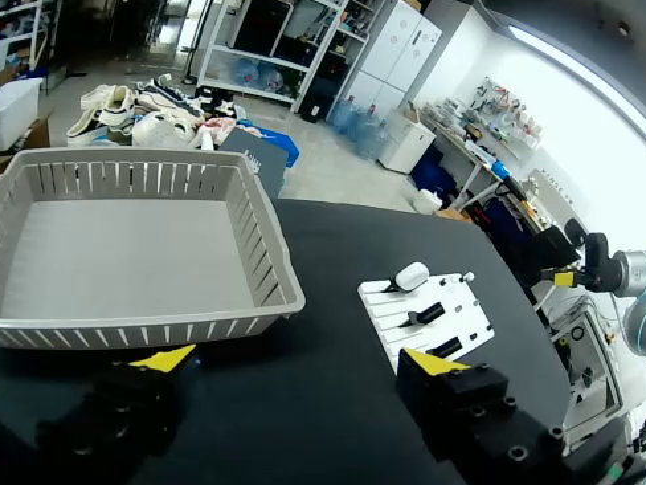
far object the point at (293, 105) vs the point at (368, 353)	the point at (293, 105)
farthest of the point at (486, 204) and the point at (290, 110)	the point at (290, 110)
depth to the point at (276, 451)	8.0 inches
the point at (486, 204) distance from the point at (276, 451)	119.6 inches
